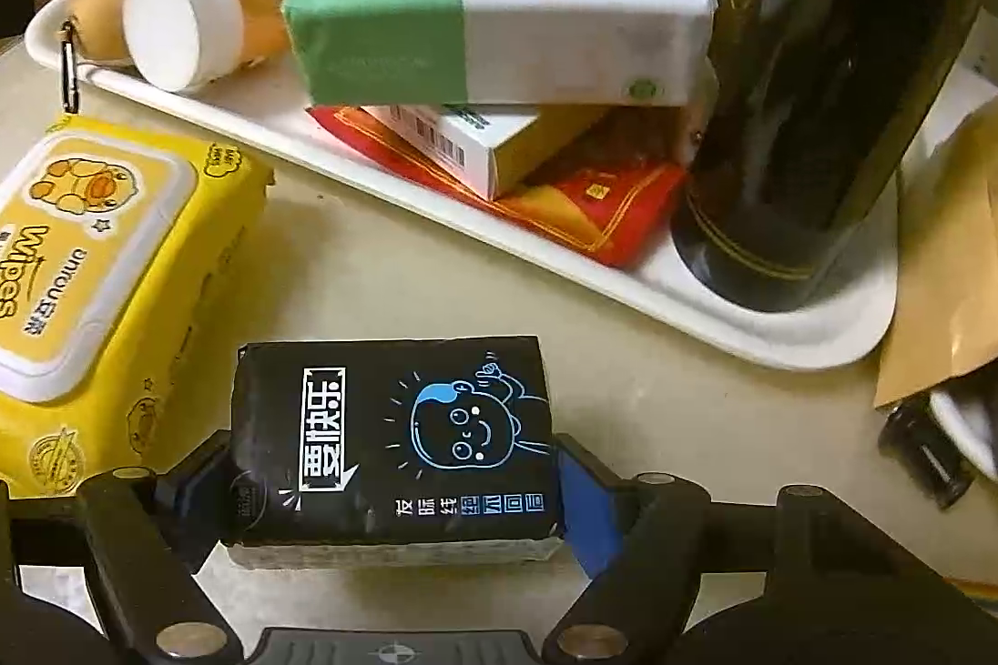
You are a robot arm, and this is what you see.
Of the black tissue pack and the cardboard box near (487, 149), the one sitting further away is the cardboard box.
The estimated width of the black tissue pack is 61 millimeters.
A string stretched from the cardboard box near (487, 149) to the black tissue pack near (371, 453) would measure 124 millimeters.
